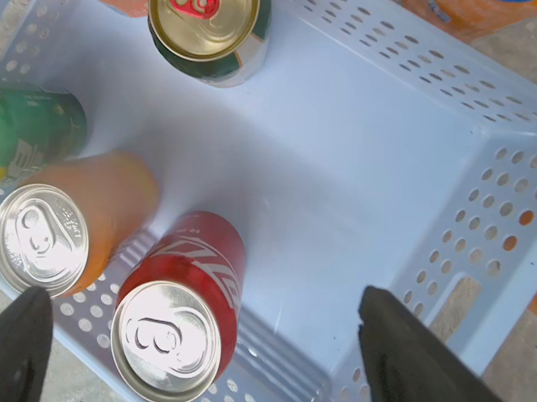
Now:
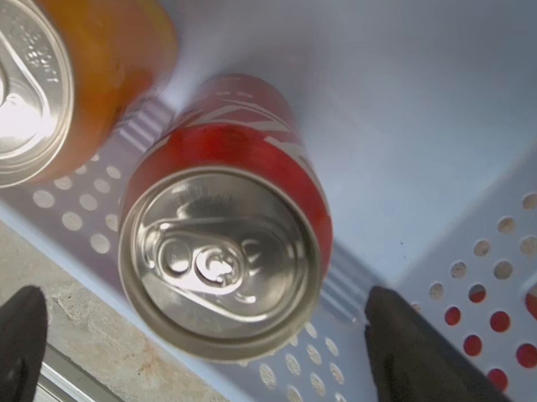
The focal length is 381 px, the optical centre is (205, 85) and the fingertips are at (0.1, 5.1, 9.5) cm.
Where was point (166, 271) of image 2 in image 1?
[138, 346]
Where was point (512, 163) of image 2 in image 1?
[398, 268]
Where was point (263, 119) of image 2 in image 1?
[200, 249]
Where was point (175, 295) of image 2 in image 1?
[144, 362]
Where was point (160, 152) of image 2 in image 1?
[136, 272]
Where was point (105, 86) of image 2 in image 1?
[105, 237]
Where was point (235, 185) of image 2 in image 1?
[176, 290]
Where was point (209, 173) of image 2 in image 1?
[161, 283]
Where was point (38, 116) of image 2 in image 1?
[69, 256]
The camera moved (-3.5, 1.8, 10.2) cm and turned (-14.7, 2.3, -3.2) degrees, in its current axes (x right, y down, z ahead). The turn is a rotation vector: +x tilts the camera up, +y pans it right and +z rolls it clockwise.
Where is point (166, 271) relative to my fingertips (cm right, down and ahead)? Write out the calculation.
In image 1: (138, 346)
Lens distortion: small, but non-square pixels can throw off triangulation
Depth by eye ~ 10.6 cm
Right of the camera ~ -1.1 cm
Down from the camera ~ 4.8 cm
From the fingertips = (right, down, depth) - fingertips = (-1.1, 4.8, 10.6) - (0.1, 5.1, 9.5) = (-1.2, -0.3, 1.1) cm
Between the fingers? maybe
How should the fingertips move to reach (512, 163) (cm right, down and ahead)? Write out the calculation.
In image 1: (398, 268)
Lens distortion: small
With the camera's turn undone = (398, 268) rotated by (14.7, -2.3, 3.2) degrees = (357, 165)
Shift in x = 357 - 512 = -155 px
Pixels from centre = 357 - 205 = 152 px
Depth = (focal length * move right - pixels from centre * move ahead) / shift = (381 * (-3.5) - 152 * 10.2) / (-155) = (-1333.5 - 1550.4) / (-155) = -2883.9 / (-155) = 18.6 cm
Right of the camera ~ 15.0 cm
Down from the camera ~ 3.5 cm
From the fingertips = (right, down, depth) - fingertips = (15.0, 3.5, 18.6) - (0.1, 5.1, 9.5) = (14.9, -1.6, 9.1) cm
Between the fingers? no
